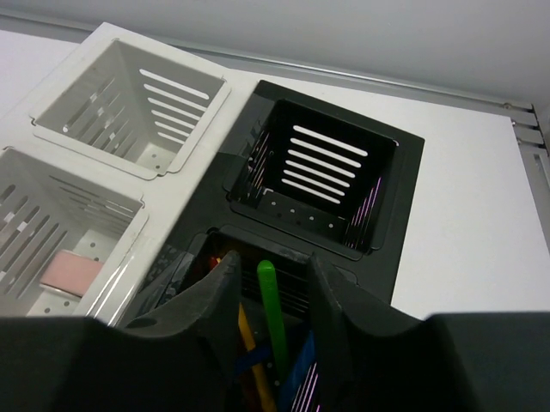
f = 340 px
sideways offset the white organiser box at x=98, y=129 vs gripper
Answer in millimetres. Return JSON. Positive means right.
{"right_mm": -115}

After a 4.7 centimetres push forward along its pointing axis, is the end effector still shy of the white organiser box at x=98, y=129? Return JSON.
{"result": true}

